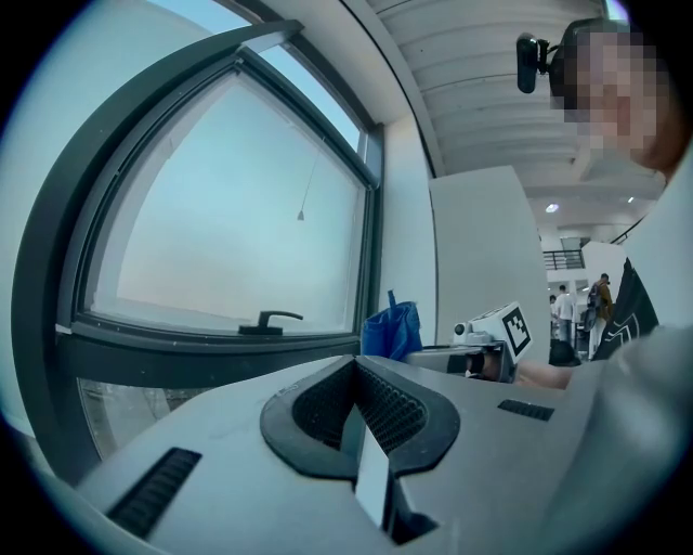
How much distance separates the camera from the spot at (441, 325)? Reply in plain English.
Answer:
The distance between the lens and the spot at (441, 325) is 570 millimeters.
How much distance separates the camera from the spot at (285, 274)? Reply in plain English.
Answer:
The distance between the lens and the spot at (285, 274) is 475 millimeters.
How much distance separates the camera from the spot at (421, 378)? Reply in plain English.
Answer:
The distance between the lens and the spot at (421, 378) is 73 millimeters.
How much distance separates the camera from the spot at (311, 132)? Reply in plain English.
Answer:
The distance between the lens and the spot at (311, 132) is 528 millimeters.
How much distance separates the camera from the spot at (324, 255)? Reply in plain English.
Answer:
The distance between the lens and the spot at (324, 255) is 616 millimeters.
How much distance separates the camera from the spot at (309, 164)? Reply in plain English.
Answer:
The distance between the lens and the spot at (309, 164) is 556 millimeters.
